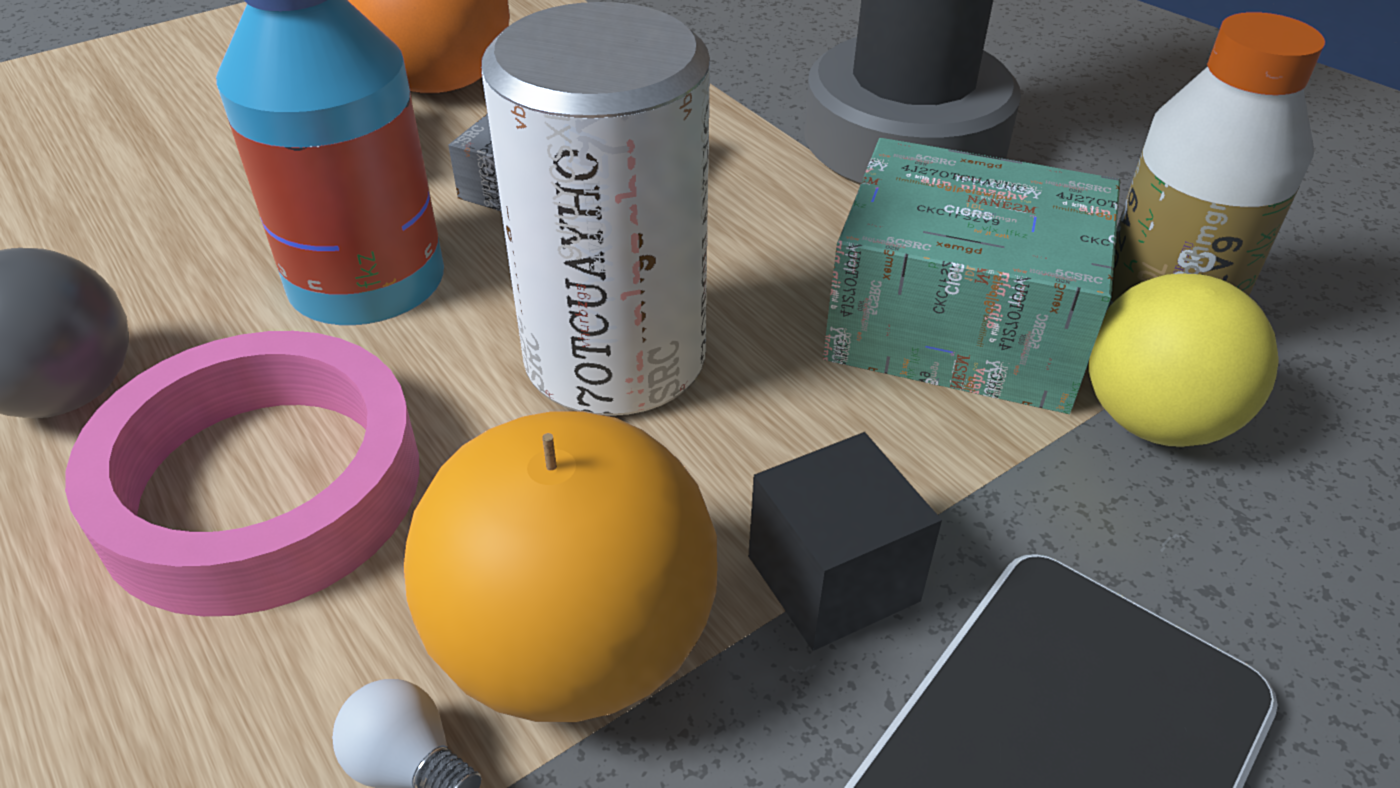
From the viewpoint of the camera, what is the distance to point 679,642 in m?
0.259

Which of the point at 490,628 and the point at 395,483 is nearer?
the point at 490,628

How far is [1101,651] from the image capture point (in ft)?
0.968

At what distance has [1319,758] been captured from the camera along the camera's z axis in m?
0.282

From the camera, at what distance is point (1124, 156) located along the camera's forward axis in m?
0.497

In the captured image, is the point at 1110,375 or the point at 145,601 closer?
the point at 145,601

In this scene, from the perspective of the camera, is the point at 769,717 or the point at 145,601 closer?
the point at 769,717

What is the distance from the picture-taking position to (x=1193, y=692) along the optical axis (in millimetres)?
286

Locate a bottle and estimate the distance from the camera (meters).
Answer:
(1222,159), 0.339 meters

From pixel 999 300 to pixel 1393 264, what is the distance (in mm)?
208

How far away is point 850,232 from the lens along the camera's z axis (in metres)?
0.359

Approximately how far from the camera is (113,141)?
499 millimetres

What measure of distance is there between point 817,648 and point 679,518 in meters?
0.073

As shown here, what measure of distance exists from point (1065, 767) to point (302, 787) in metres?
0.194

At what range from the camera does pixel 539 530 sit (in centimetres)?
24.3

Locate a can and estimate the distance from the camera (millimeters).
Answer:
(604,199), 305 millimeters

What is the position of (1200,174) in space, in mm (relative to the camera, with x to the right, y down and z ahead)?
(161, -71, 344)

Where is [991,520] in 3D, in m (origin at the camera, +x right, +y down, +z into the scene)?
(0.093, 0.040, 0.339)

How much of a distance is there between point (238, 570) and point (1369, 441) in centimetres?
36.6
